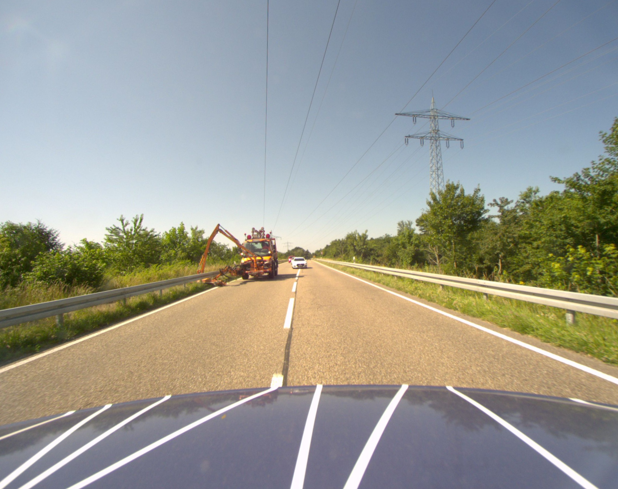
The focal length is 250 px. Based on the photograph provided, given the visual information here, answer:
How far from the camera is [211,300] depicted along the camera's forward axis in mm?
10260

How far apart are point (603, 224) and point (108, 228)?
27.9 meters

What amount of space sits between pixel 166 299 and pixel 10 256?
38.9 feet

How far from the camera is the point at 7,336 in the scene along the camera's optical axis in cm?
466

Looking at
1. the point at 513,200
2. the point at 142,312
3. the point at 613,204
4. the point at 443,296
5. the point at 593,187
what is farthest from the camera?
the point at 513,200

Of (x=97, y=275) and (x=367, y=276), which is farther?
(x=367, y=276)

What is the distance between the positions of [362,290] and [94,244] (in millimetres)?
18673

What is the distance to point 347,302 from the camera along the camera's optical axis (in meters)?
8.54

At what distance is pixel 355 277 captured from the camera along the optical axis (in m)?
17.1

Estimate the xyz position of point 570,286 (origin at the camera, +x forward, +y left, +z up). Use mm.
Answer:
(6581, -7218, -1164)

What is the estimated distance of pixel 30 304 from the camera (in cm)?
872

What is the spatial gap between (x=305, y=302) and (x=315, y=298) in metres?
0.51

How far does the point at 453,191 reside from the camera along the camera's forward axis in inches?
797

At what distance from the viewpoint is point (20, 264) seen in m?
15.5

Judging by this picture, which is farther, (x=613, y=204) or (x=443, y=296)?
(x=613, y=204)

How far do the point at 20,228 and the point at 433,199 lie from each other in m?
29.4

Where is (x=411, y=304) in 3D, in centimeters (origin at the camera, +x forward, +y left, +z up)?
(758, -321, -187)

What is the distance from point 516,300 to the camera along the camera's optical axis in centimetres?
506

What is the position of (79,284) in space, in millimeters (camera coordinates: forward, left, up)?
(10789, 9398, -1681)

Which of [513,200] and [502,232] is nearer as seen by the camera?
[502,232]

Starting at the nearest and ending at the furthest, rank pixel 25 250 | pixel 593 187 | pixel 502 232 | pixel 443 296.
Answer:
pixel 443 296 < pixel 593 187 < pixel 502 232 < pixel 25 250

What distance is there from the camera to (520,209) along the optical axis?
1622 centimetres

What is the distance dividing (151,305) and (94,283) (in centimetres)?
509
